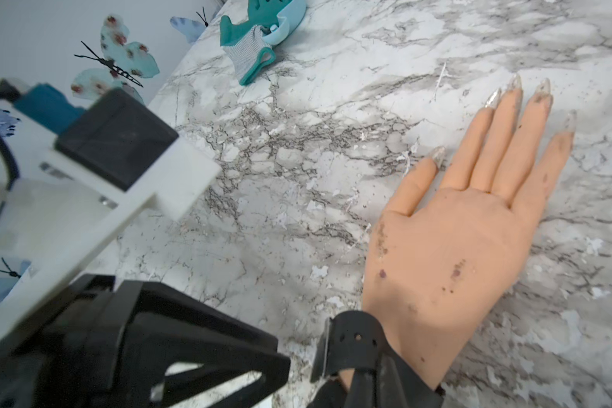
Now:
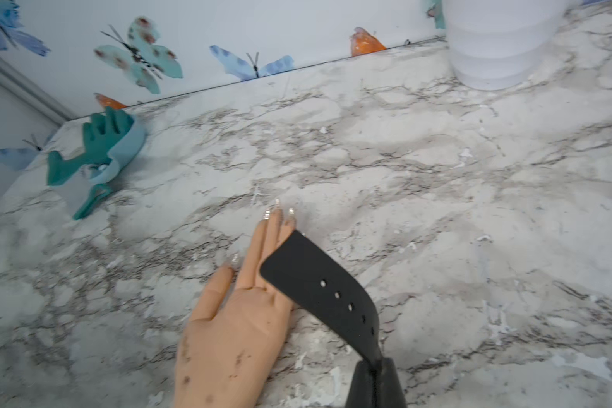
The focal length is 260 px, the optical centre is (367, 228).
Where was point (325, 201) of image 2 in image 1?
[554, 91]
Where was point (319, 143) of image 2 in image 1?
[543, 15]
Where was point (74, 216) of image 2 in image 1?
[241, 81]
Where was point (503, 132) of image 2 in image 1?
out of view
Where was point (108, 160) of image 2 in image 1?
[278, 22]
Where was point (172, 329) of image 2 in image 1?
[337, 207]
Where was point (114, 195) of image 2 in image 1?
[275, 65]
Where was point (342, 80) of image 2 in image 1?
out of view
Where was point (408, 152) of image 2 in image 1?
out of view
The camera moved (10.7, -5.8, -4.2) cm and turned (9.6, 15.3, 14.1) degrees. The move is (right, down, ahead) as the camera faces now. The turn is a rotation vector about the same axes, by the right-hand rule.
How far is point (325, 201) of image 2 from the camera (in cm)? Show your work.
Same point in image 1: (554, 91)
Lens distortion: small, but non-square pixels can throw off triangulation
Estimated depth ≈ 28.4 cm
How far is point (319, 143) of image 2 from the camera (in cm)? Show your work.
Same point in image 1: (543, 15)
Lens distortion: small, but non-square pixels can throw off triangulation
Estimated depth ≈ 33.0 cm
